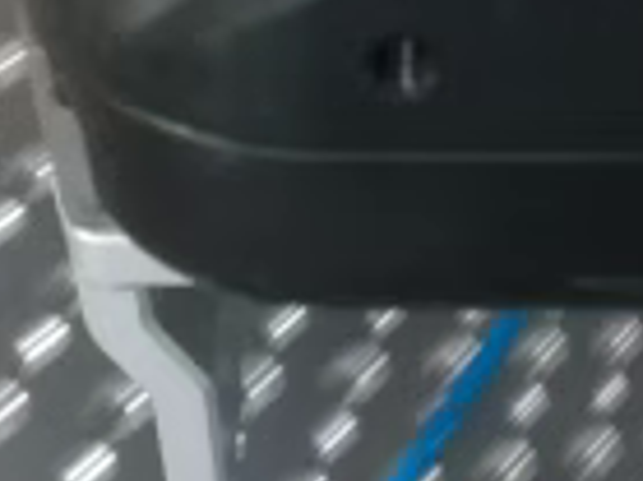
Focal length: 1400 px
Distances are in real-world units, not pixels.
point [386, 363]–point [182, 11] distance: 14.5 cm
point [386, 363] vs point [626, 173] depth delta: 13.5 cm
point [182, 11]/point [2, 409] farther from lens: Point [2, 409]
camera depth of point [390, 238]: 8.9 cm
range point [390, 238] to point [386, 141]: 0.8 cm
